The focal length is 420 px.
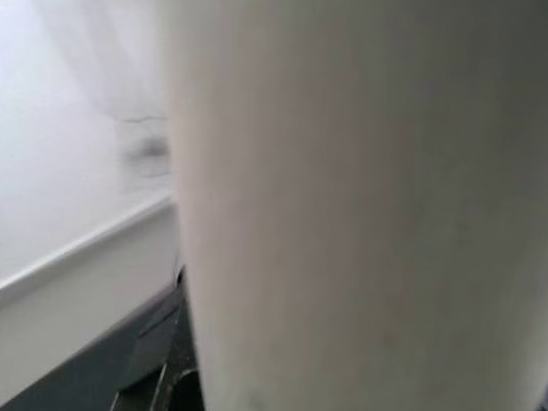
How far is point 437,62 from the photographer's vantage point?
0.042 m

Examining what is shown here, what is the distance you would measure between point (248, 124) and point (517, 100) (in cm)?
2.9

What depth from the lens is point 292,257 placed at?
0.170 ft

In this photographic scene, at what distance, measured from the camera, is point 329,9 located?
0.043 m

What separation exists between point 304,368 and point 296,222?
22 mm

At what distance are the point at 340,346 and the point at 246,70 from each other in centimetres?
3.6

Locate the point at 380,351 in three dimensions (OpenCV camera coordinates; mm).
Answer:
(14, 18, 53)

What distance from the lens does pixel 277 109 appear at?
0.153 feet

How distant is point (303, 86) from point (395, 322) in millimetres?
30

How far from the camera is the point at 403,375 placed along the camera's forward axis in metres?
0.055

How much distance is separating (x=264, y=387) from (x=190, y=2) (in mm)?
52

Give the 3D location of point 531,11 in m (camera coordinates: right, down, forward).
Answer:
(0.026, -0.020, 0.041)

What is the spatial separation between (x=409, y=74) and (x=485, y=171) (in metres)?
0.013

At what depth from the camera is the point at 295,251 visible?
0.051 m

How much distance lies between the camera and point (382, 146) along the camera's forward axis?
4.4 cm

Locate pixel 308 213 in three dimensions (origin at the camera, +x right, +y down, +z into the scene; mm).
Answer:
(4, 1, 49)

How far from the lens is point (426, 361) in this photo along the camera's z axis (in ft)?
0.176

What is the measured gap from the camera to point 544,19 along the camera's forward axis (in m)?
0.041
